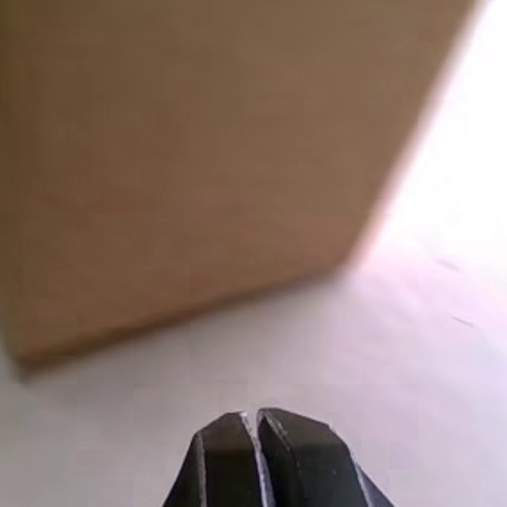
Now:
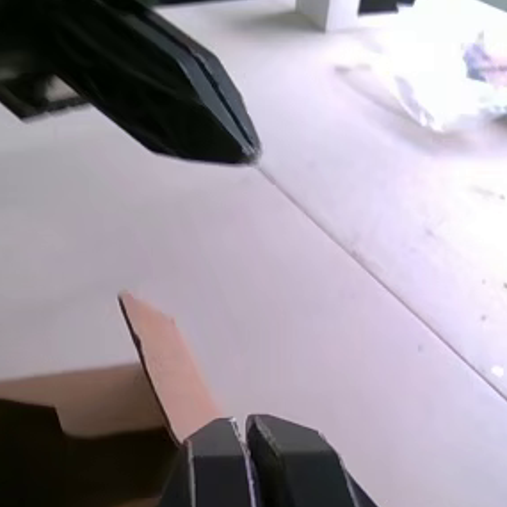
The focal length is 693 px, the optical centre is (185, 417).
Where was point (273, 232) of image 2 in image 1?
out of view
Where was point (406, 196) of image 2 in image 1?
out of view
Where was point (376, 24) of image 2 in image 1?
out of view
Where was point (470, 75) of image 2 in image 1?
out of view
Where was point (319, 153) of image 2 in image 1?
out of view
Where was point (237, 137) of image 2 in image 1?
out of view
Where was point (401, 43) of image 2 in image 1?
out of view
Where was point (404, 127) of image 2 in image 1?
out of view
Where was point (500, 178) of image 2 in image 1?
out of view
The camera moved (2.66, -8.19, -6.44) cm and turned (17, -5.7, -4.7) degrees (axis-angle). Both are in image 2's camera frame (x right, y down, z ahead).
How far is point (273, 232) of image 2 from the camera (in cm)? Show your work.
Match in image 1: out of view, so can't triangulate
Depth by eye ≈ 38.2 cm
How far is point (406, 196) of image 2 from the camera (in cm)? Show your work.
Match in image 1: out of view, so can't triangulate
Depth by eye ≈ 41.1 cm
